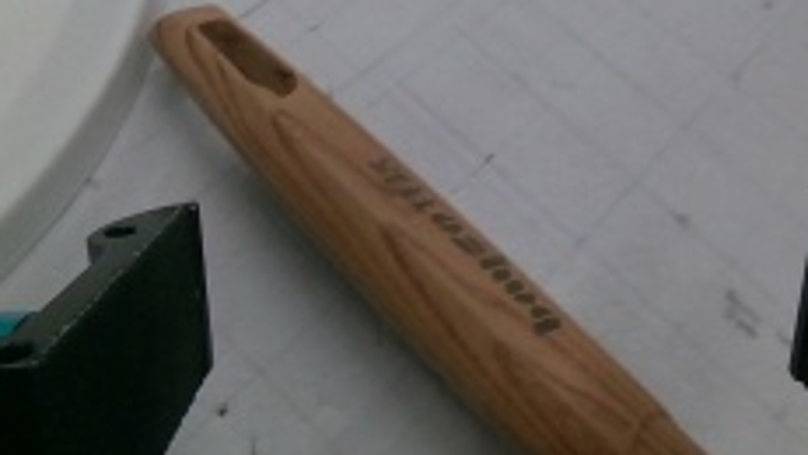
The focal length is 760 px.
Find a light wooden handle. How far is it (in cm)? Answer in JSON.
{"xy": [456, 299], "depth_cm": 11.3}
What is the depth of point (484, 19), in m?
0.166
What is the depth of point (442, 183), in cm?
14.6
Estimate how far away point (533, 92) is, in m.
0.160
